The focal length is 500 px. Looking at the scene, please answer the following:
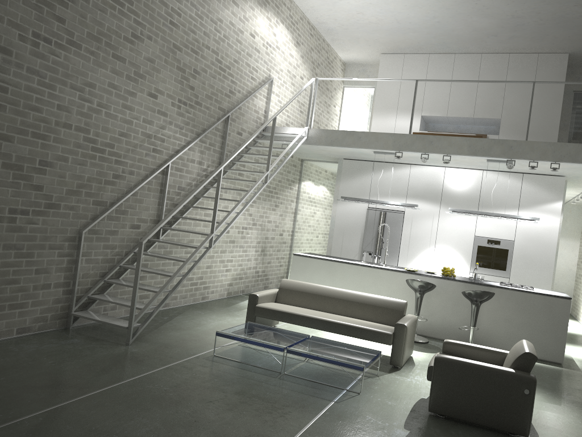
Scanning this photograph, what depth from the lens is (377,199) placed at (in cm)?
1037

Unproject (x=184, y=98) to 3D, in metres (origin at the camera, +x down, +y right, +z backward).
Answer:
(-1.74, -1.55, -7.32)

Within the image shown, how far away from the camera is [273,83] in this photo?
32.5ft

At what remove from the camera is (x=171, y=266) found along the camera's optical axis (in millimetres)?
7530

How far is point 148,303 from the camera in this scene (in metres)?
5.69

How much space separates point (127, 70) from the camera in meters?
6.19

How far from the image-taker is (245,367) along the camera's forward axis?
520cm

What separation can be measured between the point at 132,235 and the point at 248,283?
3680mm

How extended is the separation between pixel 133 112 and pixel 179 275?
2129 mm

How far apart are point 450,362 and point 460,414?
45 cm

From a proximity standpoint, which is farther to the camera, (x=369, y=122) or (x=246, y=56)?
(x=369, y=122)

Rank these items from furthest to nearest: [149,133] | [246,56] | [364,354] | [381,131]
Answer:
1. [381,131]
2. [246,56]
3. [149,133]
4. [364,354]

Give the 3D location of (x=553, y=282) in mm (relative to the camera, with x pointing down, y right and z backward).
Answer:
(1225, 5025, -9655)

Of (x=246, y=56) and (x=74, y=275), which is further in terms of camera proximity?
(x=246, y=56)

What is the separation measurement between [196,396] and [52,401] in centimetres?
110

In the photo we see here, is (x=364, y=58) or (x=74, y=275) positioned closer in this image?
(x=74, y=275)

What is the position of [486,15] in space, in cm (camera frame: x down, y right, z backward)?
(-395, 380, -979)

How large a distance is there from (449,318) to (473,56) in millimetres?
6895

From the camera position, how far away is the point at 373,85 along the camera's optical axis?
1354 centimetres

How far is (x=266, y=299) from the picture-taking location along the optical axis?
6857 millimetres

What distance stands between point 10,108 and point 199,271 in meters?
4.10

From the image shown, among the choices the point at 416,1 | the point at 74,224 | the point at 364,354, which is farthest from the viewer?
the point at 416,1

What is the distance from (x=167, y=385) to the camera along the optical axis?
4389mm
